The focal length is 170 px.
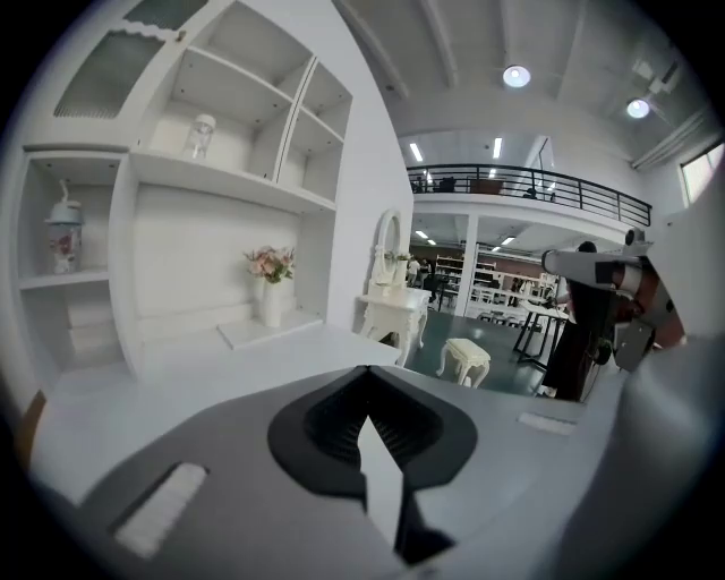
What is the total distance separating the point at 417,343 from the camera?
7.036 ft

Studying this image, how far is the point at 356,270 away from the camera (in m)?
1.315

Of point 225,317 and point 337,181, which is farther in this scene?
point 337,181

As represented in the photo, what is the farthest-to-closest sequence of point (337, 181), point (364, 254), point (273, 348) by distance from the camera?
point (364, 254) > point (337, 181) > point (273, 348)

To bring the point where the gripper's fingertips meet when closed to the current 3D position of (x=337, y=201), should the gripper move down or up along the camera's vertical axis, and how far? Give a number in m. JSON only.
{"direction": "up", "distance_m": 0.409}

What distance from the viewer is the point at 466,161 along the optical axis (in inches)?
156.38

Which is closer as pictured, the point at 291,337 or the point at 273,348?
the point at 273,348

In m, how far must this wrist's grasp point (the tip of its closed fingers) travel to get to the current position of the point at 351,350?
0.493

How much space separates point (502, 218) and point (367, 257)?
3.590m

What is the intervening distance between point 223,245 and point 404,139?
577.3 centimetres

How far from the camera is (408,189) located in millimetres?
2019

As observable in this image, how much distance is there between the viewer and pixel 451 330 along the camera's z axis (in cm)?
287.1

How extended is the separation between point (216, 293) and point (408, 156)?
5978 millimetres

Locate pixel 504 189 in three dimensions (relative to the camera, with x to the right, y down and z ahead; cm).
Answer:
(314.3, -218.8, 290.8)

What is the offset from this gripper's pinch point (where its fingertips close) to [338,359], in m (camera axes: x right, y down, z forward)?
(-0.092, 0.174, 0.394)

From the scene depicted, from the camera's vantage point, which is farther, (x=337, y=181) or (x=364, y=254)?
(x=364, y=254)

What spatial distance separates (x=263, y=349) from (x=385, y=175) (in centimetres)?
164.5

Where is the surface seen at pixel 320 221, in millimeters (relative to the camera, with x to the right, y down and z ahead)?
(-200, -290, 719)

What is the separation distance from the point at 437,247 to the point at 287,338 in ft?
17.843

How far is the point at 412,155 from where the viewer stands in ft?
14.398

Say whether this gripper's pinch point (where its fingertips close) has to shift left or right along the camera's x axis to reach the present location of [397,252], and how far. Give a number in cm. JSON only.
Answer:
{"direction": "right", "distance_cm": 34.9}

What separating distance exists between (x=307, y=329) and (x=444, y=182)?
14.893 ft

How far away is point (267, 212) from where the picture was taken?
2.100 ft

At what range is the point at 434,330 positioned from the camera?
282.4 centimetres

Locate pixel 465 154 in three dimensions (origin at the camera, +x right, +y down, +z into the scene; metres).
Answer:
(2.926, -3.876, 3.845)

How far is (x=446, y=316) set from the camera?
11.980 feet

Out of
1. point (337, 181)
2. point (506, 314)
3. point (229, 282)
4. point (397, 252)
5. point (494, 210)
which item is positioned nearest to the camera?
point (229, 282)
